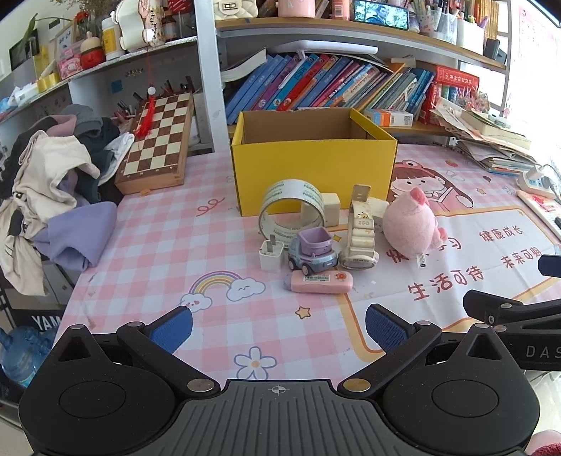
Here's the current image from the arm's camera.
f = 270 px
Depth difference? the spot at pixel <473, 175> vs. the spot at pixel <101, 191>. Answer in millimeters.
Along the optical axis, the spot at pixel <473, 175> lies beyond the spot at pixel <101, 191> by 96 mm.
How far back from the lens is the spot at pixel <225, 41> (millimeters)?
The spot at pixel <225, 41> has a depth from the camera of 700 mm.
Taking the spot at pixel <234, 256> as the closer one, how much farther is the spot at pixel <202, 54> (millimeters)?
Compared with the spot at pixel <234, 256>, the spot at pixel <202, 54> is farther from the lens by 142 mm.
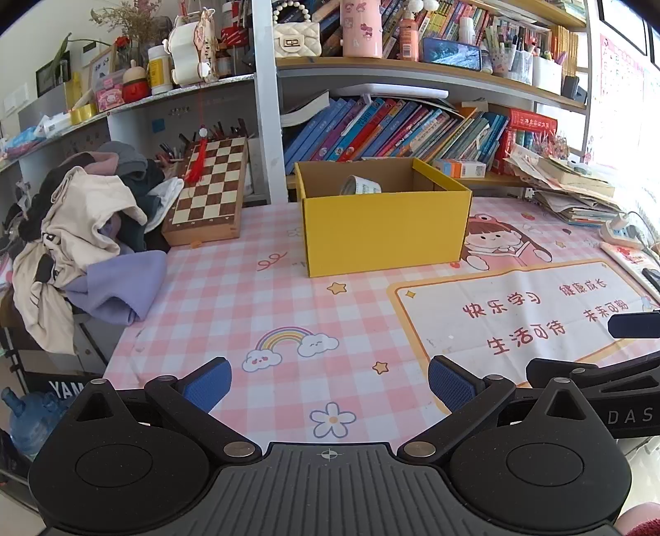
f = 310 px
Depth difference? the spot at pixel <256, 55> vs. the spot at pixel <279, 338>. Answer in millimeters.
Along the optical axis, the spot at pixel <256, 55> lies beyond the spot at pixel <279, 338> by 142 mm.
How far back from the lens is the spot at pixel <325, 117> (millimeters)?
The spot at pixel <325, 117> has a depth from the camera of 667 mm.
Taking the spot at pixel <133, 297> as the closer one, how much farther is the spot at pixel <262, 58> (millimeters)?
Compared with the spot at pixel <133, 297>, the spot at pixel <262, 58> is farther from the lens by 137 mm.
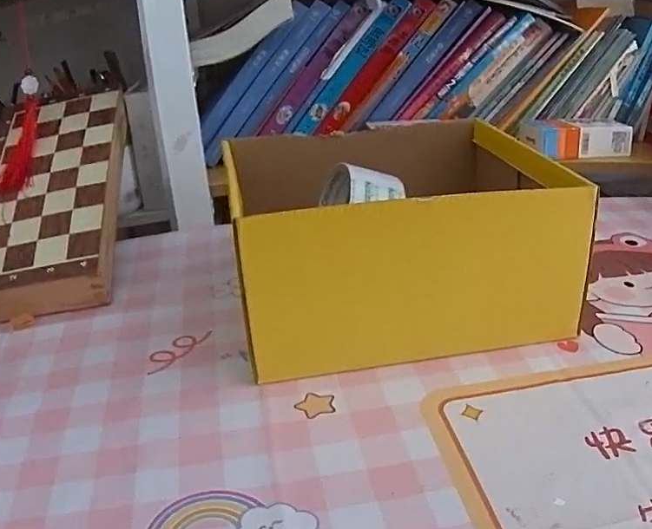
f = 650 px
How far back from the lens is the spot at pixel <113, 187> (millimeters)?
The spot at pixel <113, 187> has a depth from the camera of 616 mm.
